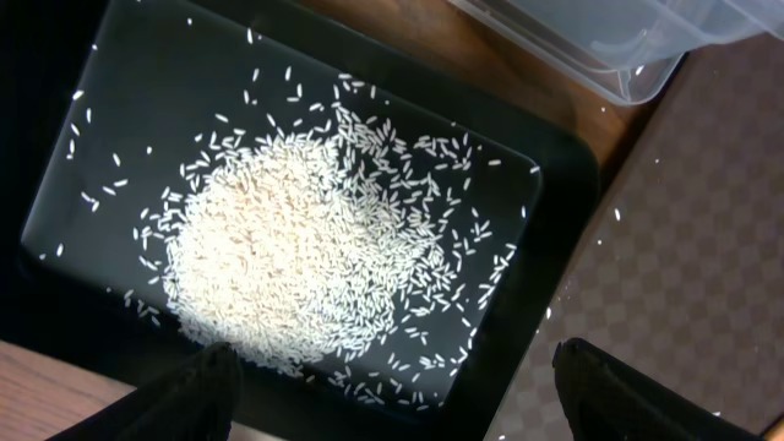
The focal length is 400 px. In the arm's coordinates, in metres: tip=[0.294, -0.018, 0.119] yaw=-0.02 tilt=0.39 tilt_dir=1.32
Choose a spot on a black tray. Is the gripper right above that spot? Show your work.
Black tray: at (71, 326)
Where the gripper would land: (372, 265)
Gap right in the picture ≈ -0.151 m
Gap up in the picture ≈ -0.028 m
Picture right, in the arm's axes = (cos(yaw), sin(yaw)) = (cos(-0.02), sin(-0.02)) = (1.000, -0.020)
Picture up, in the arm's axes = (-sin(yaw), cos(yaw)) = (0.020, 1.000)
Move = gap right * picture right + gap up * picture up = -0.151 * (1.000, -0.020) + (-0.028) * (0.020, 1.000) = (-0.152, -0.025) m
Target = tip + move = (0.294, -0.018) + (-0.152, -0.025) = (0.142, -0.043) m
Distance to move = sqrt((-0.152)^2 + (-0.025)^2) = 0.154 m
Lined up (within 0.02 m)? 0.154 >= 0.02, so no
